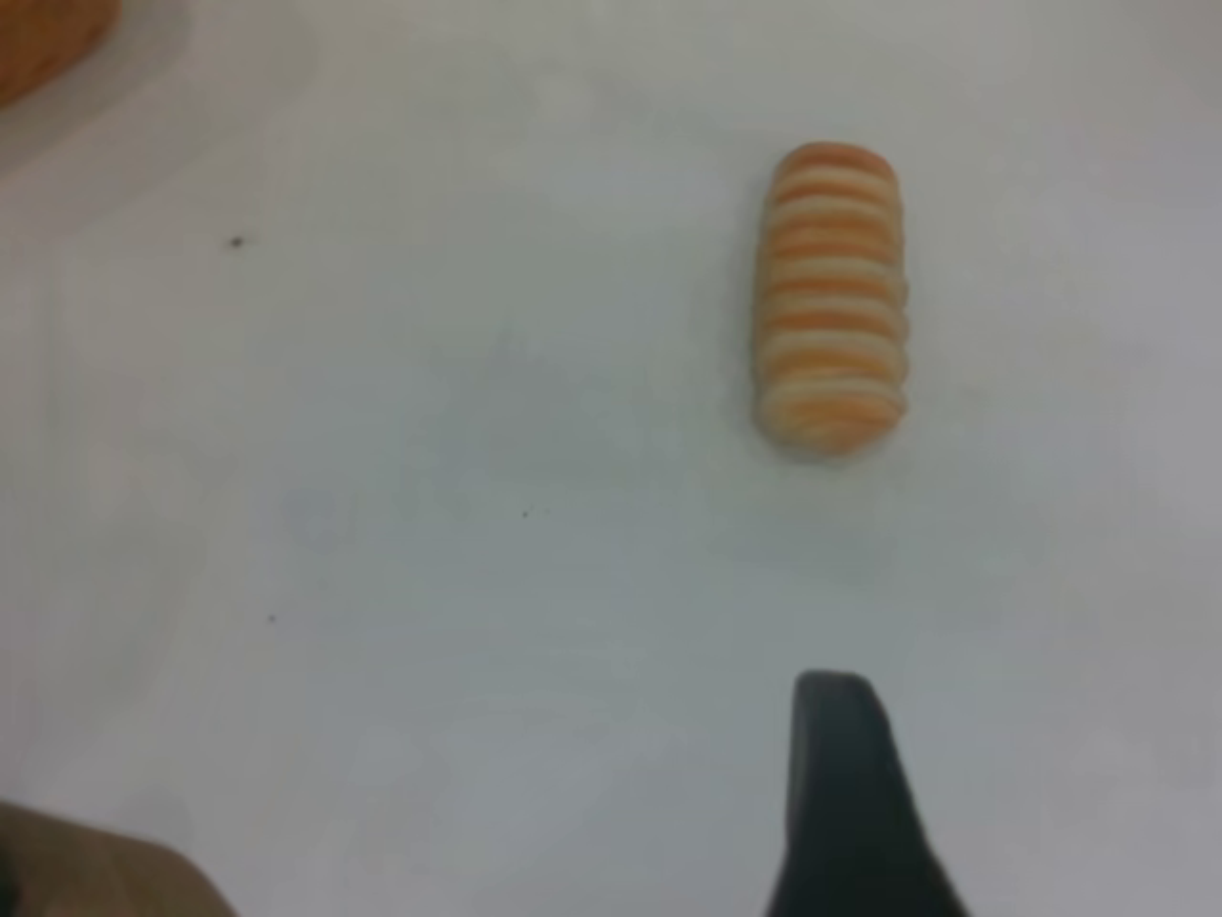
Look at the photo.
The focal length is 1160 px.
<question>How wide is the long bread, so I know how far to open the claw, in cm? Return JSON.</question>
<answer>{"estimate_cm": 6.3}</answer>
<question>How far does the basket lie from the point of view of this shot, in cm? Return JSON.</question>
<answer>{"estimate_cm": 50.4}</answer>
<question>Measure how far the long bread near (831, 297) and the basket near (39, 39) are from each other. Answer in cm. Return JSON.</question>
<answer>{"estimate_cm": 35.6}</answer>
